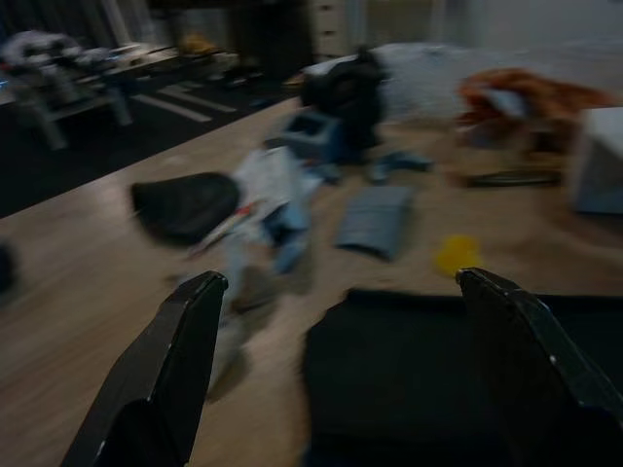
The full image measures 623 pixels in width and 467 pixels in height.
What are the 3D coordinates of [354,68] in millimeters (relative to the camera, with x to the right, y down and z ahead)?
(39, -163, 389)

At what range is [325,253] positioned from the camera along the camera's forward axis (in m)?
0.32

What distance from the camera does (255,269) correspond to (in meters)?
0.31

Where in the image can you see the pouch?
(428, 380)

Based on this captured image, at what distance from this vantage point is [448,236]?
1.034 ft

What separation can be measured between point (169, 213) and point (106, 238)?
2.60 inches

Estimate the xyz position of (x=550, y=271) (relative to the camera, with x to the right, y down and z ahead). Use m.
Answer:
(0.161, 0.026, 0.269)

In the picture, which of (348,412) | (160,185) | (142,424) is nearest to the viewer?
(142,424)

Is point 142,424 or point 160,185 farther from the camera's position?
point 160,185

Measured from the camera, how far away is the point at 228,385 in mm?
226

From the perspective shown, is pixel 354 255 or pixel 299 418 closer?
pixel 299 418

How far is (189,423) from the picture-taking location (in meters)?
0.08

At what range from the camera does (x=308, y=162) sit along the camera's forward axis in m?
0.42

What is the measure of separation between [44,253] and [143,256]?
0.327 ft

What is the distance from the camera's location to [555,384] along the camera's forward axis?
6.7cm

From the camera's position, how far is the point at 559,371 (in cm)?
6.7

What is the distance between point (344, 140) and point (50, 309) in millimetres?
305
